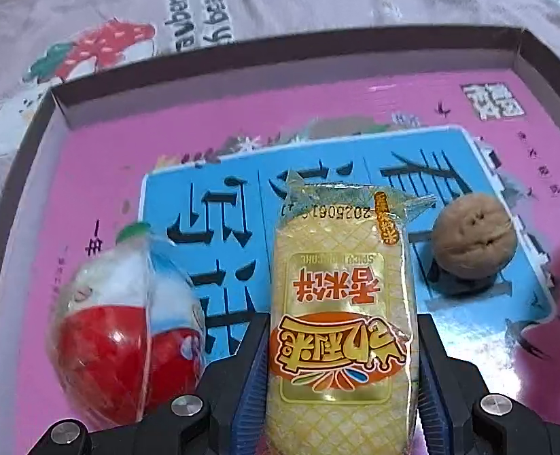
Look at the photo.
* **the box lid at (285, 61) z-depth:** 22.4 cm
* **measured depth of the spot at (115, 148):** 21.6 cm
